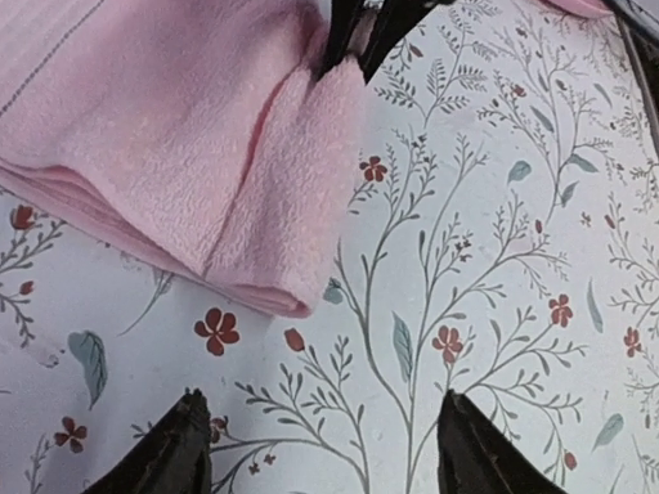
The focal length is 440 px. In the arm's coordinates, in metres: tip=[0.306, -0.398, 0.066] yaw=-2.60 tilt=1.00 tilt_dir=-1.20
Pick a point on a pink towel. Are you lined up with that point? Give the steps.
Pink towel: at (139, 95)
Where the gripper would land if lowered straight down: (283, 419)
Error right in the picture ≈ -0.074 m
Error up in the picture ≈ 0.127 m
Picture right, in the arm's axes = (cos(yaw), sin(yaw)) = (cos(-2.60), sin(-2.60)) = (-0.857, -0.516)
Picture up, in the arm's axes = (-sin(yaw), cos(yaw)) = (0.516, -0.857)
Move = error right * picture right + error up * picture up = -0.074 * (-0.857, -0.516) + 0.127 * (0.516, -0.857) = (0.129, -0.071) m
New position = tip + move = (0.306, -0.398) + (0.129, -0.071) = (0.435, -0.469) m
Length of the move = sqrt(0.129^2 + (-0.071)^2) = 0.147 m
Lined up (within 0.02 m)? 0.147 >= 0.02, so no
